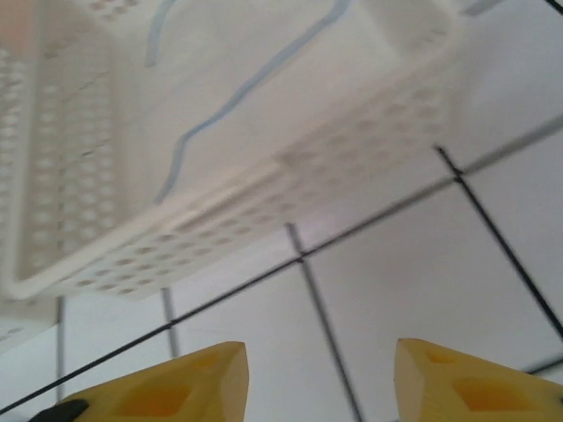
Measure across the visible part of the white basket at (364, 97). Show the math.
Actual size ≈ 26.5 cm
Opposite edges: (21, 138), (439, 138)
Size in pixels = 439 - 21 = 418 px
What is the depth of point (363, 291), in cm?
20.8
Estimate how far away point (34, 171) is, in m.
0.243
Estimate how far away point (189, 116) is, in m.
0.317
